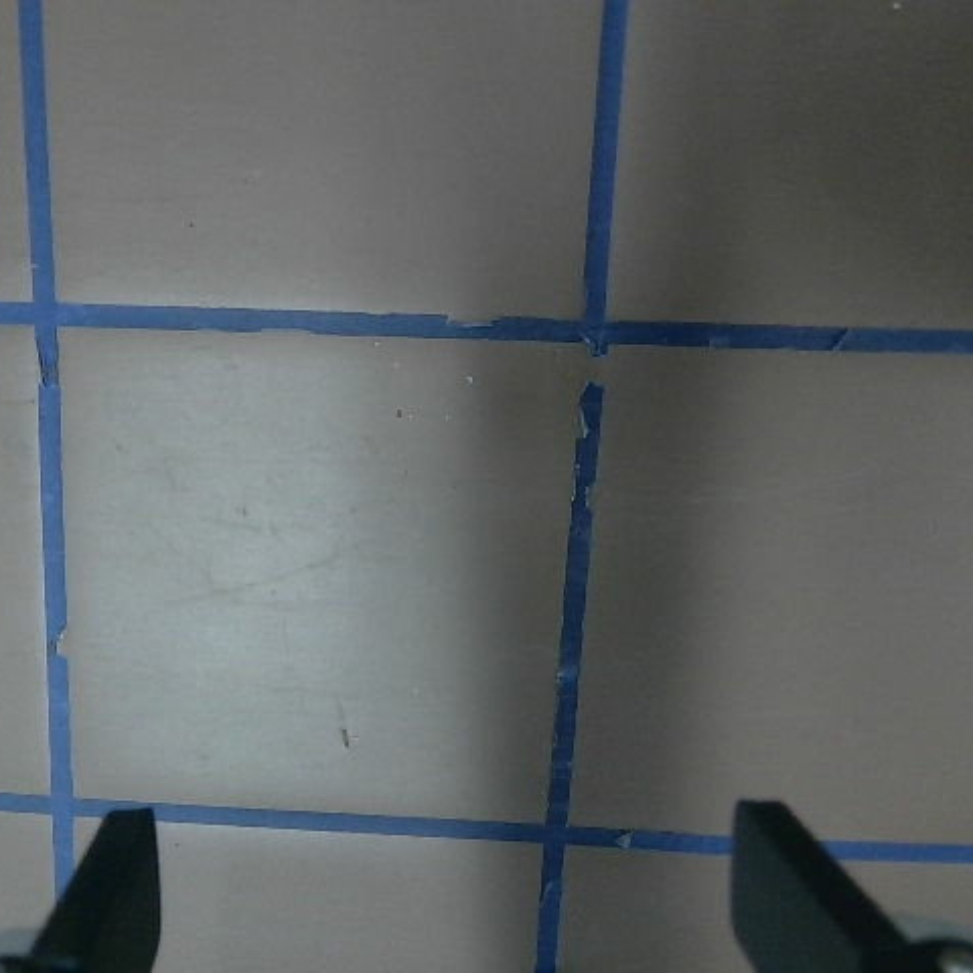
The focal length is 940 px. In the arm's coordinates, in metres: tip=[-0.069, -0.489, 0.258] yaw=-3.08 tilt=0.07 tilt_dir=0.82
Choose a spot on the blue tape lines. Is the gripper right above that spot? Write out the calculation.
Blue tape lines: pixel (317, 321)
Where the gripper would land: (424, 524)
Offset right in the image ≈ -0.045 m
Offset up in the image ≈ 0.091 m
Image right, in the arm's axes = (cos(yaw), sin(yaw)) = (cos(-3.08), sin(-3.08)) = (-0.998, -0.062)
Image up, in the arm's axes = (-sin(yaw), cos(yaw)) = (0.062, -0.998)
Move = offset right × image right + offset up × image up = -0.045 × (-0.998, -0.062) + 0.091 × (0.062, -0.998) = (0.051, -0.088) m
Target = tip + move = (-0.069, -0.489) + (0.051, -0.088) = (-0.018, -0.577) m
Length of the move = √(0.051² + (-0.088)²) = 0.102 m
Lined up (within 0.02 m)? 0.102 ≥ 0.02, so no
